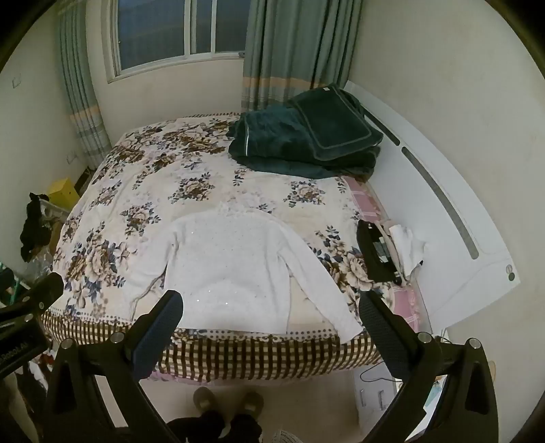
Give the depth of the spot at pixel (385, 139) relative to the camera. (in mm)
1087 mm.

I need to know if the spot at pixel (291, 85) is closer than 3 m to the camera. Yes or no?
Yes

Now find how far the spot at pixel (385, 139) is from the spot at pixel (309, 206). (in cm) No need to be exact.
I get 70 cm.

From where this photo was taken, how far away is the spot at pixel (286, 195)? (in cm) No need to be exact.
Its depth is about 106 cm.

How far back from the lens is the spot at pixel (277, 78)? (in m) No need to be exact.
The spot at pixel (277, 78) sits about 1.47 m away.

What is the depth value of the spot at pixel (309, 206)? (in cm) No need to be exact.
The depth is 103 cm.

